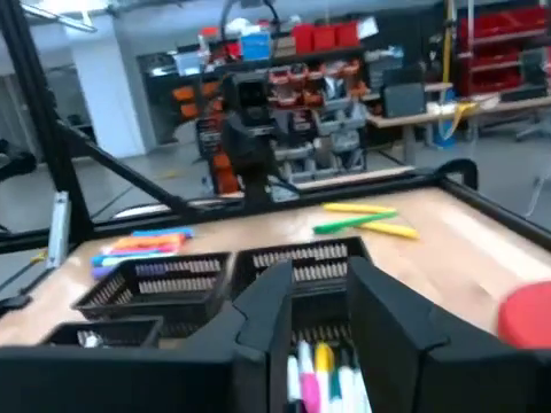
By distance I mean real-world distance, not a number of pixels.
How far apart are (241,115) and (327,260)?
0.856ft

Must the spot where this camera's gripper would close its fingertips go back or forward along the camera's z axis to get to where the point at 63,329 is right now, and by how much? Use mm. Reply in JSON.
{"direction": "forward", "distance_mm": 252}

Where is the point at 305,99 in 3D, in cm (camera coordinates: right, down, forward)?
(17.3, -61.0, 212.1)

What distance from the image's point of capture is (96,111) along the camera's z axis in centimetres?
428.1

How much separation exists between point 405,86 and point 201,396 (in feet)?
7.358

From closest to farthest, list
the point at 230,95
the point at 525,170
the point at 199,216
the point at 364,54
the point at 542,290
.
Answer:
the point at 542,290 < the point at 230,95 < the point at 199,216 < the point at 364,54 < the point at 525,170

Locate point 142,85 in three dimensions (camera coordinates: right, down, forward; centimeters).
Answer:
(-151.4, -138.5, 427.0)

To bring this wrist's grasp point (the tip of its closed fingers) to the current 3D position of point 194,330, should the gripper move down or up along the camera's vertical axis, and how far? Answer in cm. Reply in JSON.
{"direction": "down", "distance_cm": 11.0}

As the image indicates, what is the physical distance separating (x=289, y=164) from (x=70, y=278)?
1.698 meters

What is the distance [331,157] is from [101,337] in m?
2.012

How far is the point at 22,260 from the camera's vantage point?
269.0 centimetres

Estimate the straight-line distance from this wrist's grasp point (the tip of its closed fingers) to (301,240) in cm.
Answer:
49.1

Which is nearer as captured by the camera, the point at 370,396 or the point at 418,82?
the point at 370,396

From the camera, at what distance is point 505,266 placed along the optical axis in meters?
0.436

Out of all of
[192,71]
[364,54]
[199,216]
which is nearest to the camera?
[199,216]

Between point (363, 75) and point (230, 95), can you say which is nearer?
point (230, 95)

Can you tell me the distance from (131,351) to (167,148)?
462.4cm

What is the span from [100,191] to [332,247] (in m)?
3.307

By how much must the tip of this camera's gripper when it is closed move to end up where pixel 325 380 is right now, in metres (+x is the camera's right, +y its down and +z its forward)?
(0.029, 0.122, 0.191)

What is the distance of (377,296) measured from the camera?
79mm

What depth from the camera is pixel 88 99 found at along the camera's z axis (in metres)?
4.247

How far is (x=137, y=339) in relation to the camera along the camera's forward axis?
0.353 meters

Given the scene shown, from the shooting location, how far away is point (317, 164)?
2276 millimetres

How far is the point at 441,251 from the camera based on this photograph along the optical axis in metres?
0.493

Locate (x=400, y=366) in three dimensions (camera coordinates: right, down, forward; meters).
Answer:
(0.023, 0.030, 0.068)

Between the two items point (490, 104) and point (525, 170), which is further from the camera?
point (525, 170)

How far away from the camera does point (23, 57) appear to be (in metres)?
0.617
